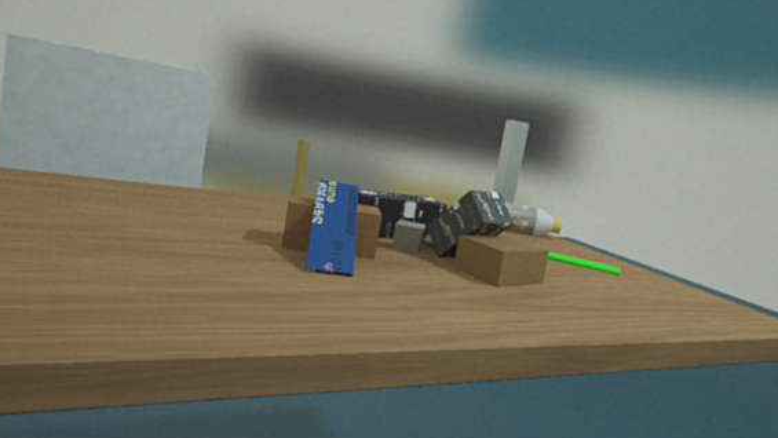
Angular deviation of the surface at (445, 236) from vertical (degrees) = 0
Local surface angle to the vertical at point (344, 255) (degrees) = 57
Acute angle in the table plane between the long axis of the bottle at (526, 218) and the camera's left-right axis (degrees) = 8
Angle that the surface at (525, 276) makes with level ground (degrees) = 90
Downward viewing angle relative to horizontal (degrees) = 9
